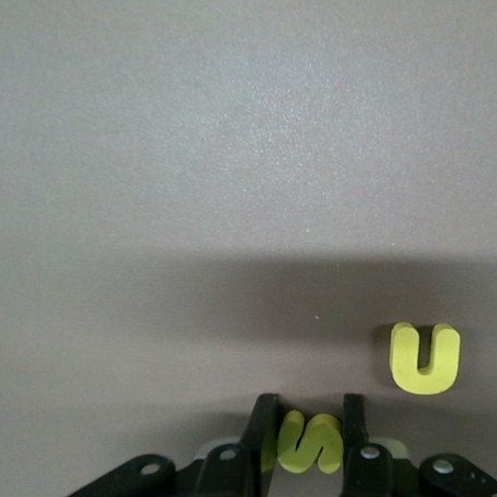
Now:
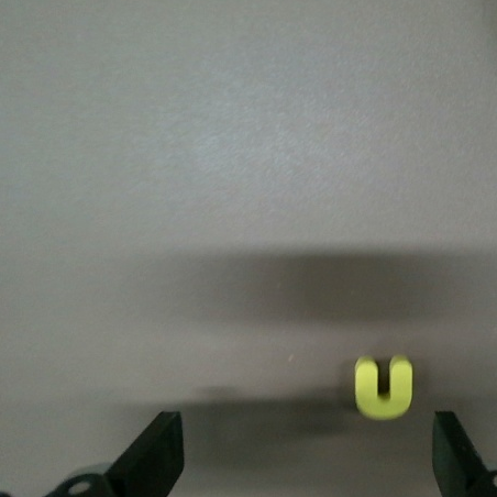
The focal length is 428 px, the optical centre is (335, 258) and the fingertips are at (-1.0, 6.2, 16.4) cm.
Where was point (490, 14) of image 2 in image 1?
out of view
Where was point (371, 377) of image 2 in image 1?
[410, 346]
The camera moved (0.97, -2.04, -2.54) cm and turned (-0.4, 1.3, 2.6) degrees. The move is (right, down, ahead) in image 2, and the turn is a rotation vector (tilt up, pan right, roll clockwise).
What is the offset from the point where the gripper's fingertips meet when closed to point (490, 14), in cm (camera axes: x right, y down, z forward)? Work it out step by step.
In image 1: out of view, so can't triangulate
Depth ~ 16.8 cm
Right of the camera ~ 6.2 cm
Down from the camera ~ -9.7 cm
From the fingertips = (right, down, depth) - fingertips = (6.2, -9.7, 16.8) - (-1.0, 6.2, 16.4) = (7.2, -15.9, 0.4) cm
Between the fingers? no
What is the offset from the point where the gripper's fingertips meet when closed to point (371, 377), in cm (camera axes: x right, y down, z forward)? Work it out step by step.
In image 1: (410, 346)
Lens distortion: small
Without the rotation = (410, 346) rotated by (0.4, -1.3, -2.6) degrees = (404, 339)
Parallax in y = 339 - 377 = -38 px
Pixels from centre = 339 - 258 = 81 px
Depth = (focal length * move down - pixels from centre * move ahead) / parallax = (428 * (-2.04) - 81 * (-2.54)) / (-38) = (-873.12 - (-205.74)) / (-38) = -667.38 / (-38) = 17.6 cm
Right of the camera = (x - centre x) * depth / focal length = (371 - 335) * 17.6 / 428 = 1.5 cm
Down from the camera = (y - centre y) * depth / focal length = (377 - 258) * 17.6 / 428 = 4.9 cm
From the fingertips = (right, down, depth) - fingertips = (1.5, 4.9, 17.6) - (-1.0, 6.2, 16.4) = (2.5, -1.3, 1.2) cm
Between the fingers? maybe
